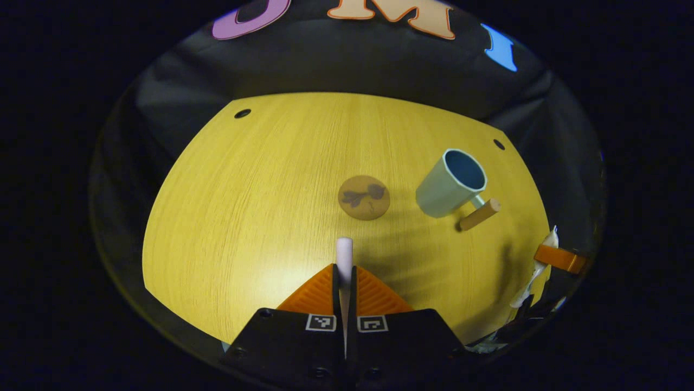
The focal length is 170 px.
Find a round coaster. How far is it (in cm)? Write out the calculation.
Pixel: (362, 196)
Edge pixels: (338, 197), (389, 197)
Apparent span = 389 − 338 = 51 px
Physical span ≈ 8.5 cm
Depth = focal length × physical span ÷ apparent span = 170 × 8.5 ÷ 51 = 28.3 cm
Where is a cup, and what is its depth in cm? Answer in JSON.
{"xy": [454, 183], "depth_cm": 18.6}
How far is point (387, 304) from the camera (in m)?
0.083
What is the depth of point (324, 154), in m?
0.319
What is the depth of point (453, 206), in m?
0.221
